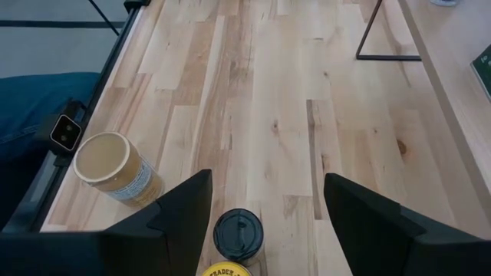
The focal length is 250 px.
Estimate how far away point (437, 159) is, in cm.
35.4
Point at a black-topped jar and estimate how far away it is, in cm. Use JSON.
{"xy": [238, 231], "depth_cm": 21.8}
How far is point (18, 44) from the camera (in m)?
1.654
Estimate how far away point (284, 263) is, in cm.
29.7
